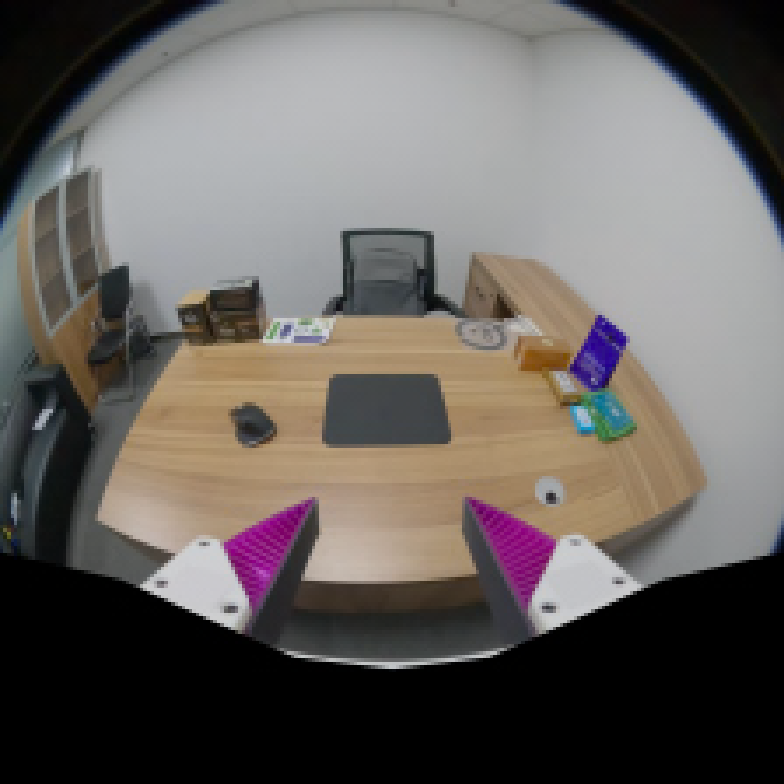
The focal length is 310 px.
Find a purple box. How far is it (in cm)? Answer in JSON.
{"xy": [603, 348], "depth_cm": 68.3}
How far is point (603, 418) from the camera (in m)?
0.622
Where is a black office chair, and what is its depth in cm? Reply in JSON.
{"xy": [386, 271], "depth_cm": 122.3}
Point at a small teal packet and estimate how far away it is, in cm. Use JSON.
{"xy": [586, 418], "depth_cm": 63.3}
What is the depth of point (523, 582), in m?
0.081
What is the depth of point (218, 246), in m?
1.670
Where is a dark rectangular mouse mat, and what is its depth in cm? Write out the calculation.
Position in the image: (383, 411)
Opposite edges: (327, 411), (446, 411)
Size in pixels = 446 − 327 = 119 px
Physical size ≈ 25.4 cm
Distance from the camera = focal length × physical size / size in pixels = 310 × 25.4 / 119 = 66.2 cm
